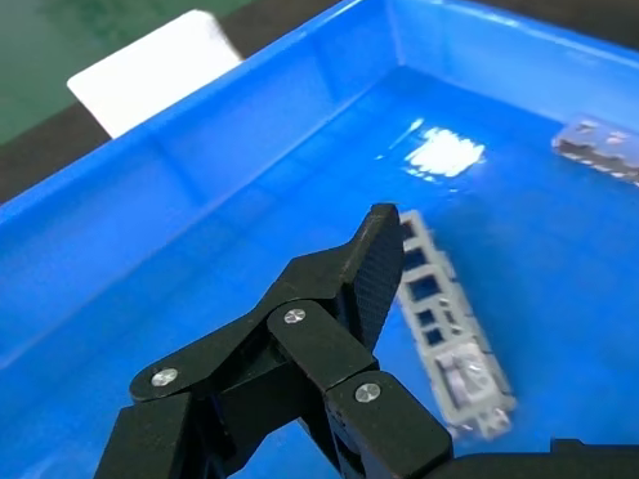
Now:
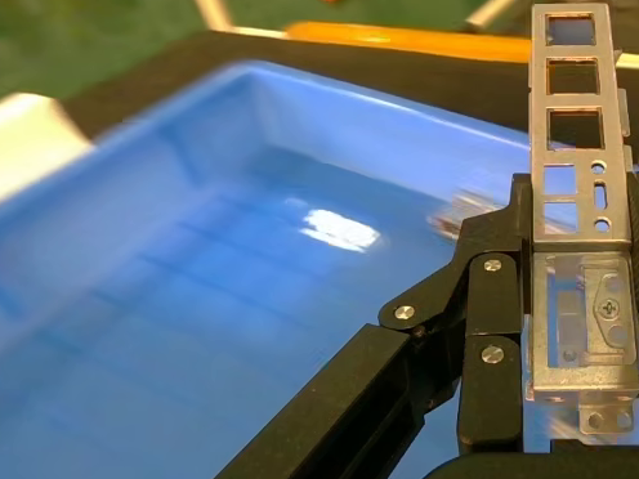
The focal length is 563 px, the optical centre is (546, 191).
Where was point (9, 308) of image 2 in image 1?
[191, 193]
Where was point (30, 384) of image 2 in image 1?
[211, 257]
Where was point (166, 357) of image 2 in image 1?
hidden
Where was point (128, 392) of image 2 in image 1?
hidden
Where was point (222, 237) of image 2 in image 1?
[359, 145]
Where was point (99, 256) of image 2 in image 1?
[257, 156]
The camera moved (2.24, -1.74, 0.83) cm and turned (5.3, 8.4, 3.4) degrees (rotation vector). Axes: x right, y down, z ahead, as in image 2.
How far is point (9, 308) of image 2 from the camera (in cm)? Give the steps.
Match in image 1: (191, 193)
Lens distortion: small
With the camera's turn undone = (191, 193) rotated by (-5.3, -8.4, -3.4) degrees = (62, 275)
Disparity in x = 62 - 9 = 53 px
Pixels from centre = 62 - 546 = -484 px
Depth = (focal length · move right - pixels from centre · move ahead) / disparity = (563 · 2.24 - (-484) · 0.83) / 53 = (1261.12 - (-401.72)) / 53 = 1662.84 / 53 = 31.4 cm
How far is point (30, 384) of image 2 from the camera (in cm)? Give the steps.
Match in image 1: (211, 257)
Lens distortion: small
With the camera's turn undone = (211, 257) rotated by (-5.3, -8.4, -3.4) degrees = (87, 346)
Disparity in x = 87 - 30 = 57 px
Pixels from centre = 87 - 546 = -459 px
Depth = (focal length · move right - pixels from centre · move ahead) / disparity = (563 · 2.24 - (-459) · 0.83) / 57 = (1261.12 - (-380.97)) / 57 = 1642.09 / 57 = 28.8 cm
